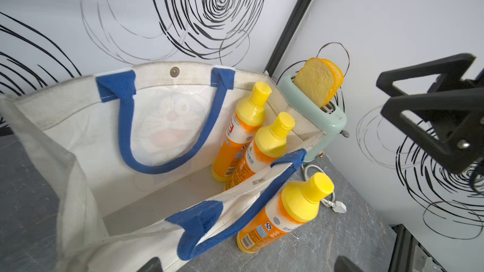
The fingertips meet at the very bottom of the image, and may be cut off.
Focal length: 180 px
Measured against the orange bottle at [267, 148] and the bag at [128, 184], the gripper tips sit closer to the orange bottle.
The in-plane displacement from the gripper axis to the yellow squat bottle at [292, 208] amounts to 6 centimeters to the right and 7 centimeters down.
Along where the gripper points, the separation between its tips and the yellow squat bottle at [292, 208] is 12 centimeters.
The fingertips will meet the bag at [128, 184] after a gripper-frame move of 19 centimeters to the left, 8 centimeters down and 19 centimeters forward.
